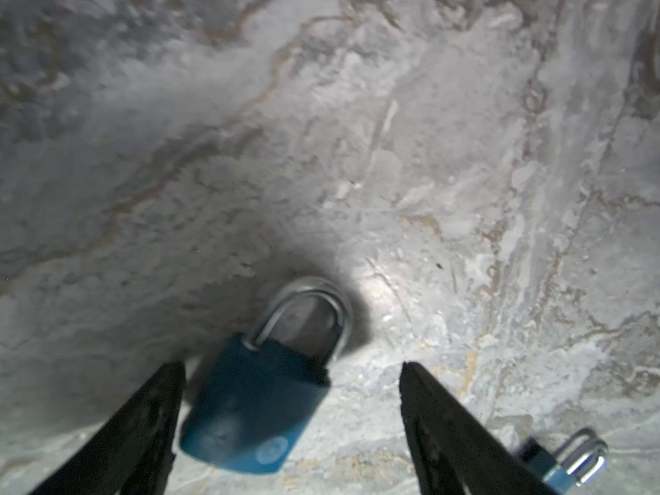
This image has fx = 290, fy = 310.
Q: Depth to the blue padlock seen at (258, 405), please.
A: 3.4 inches
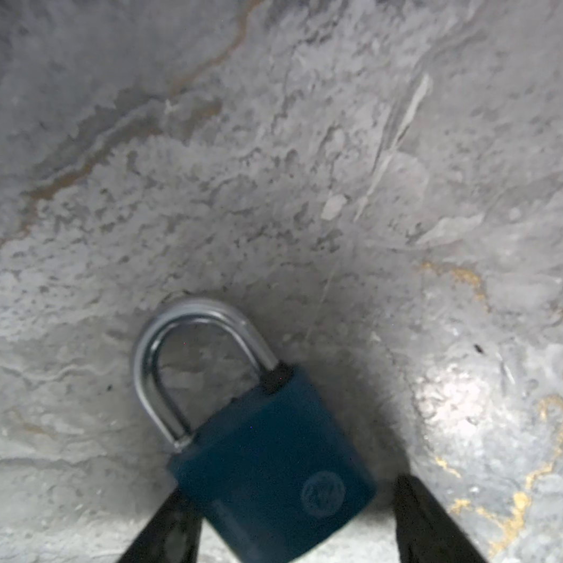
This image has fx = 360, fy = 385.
Q: Depth to the closed padlock seen at (252, 455), please.
A: 3.1 inches
